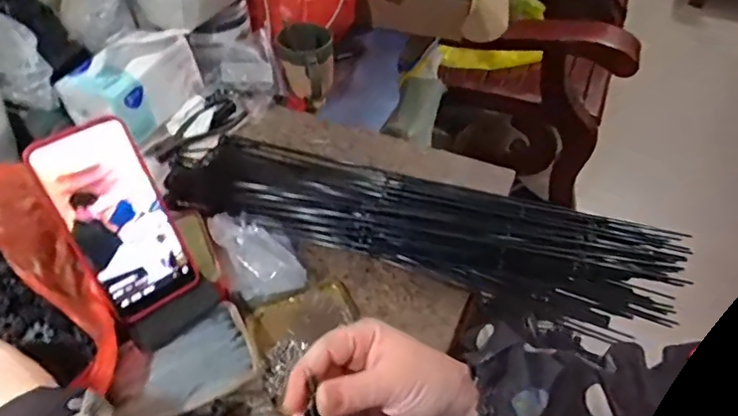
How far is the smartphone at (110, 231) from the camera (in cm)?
46.6
